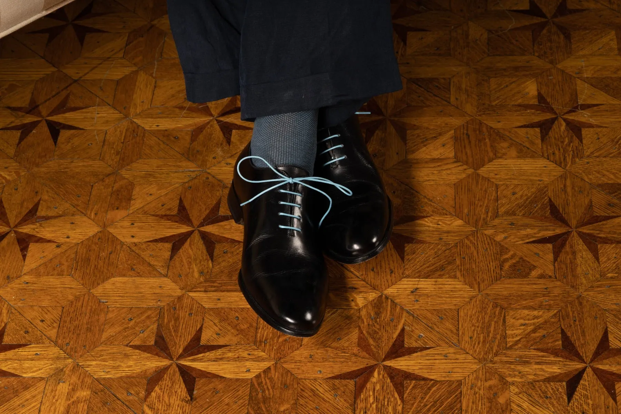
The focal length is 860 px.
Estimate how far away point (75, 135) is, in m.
1.288
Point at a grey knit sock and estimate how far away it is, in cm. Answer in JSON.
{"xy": [285, 139], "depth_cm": 107.4}
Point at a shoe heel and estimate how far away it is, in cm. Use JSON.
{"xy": [235, 206], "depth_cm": 114.9}
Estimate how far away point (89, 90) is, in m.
1.347
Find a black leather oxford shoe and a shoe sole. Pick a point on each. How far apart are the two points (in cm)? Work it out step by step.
Black leather oxford shoe: pixel (280, 246), depth ≈ 105.2 cm
Shoe sole: pixel (243, 287), depth ≈ 106.7 cm
Offset in the image plane ≈ 6.9 cm
Depth offset = 106.7 − 105.2 = 1.5 cm
Straight-line distance = √(offset in the image plane² + depth offset²) = √(6.9² + 1.5²) = 7.1 cm
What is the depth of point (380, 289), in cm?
111.0
